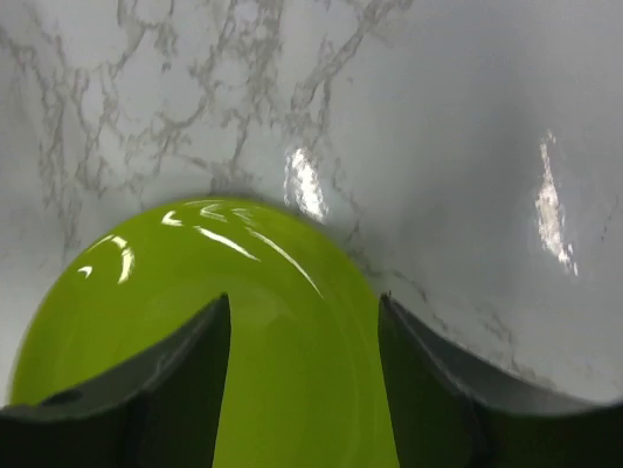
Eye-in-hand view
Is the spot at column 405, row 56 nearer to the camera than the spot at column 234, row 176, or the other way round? The spot at column 405, row 56
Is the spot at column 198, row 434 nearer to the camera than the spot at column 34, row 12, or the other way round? The spot at column 198, row 434
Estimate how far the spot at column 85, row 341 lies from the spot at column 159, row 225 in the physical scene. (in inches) About 2.8 in
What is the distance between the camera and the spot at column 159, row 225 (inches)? About 7.3 in
